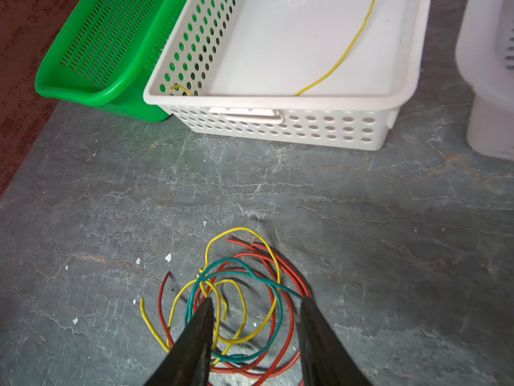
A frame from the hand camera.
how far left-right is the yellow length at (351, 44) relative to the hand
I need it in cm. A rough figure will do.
right by 11 centimetres
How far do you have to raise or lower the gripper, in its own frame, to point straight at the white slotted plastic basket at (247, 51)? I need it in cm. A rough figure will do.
up by 11 centimetres
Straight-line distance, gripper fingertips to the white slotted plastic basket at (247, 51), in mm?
~326 millimetres
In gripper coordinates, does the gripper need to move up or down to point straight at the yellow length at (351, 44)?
up
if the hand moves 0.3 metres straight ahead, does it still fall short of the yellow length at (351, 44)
no
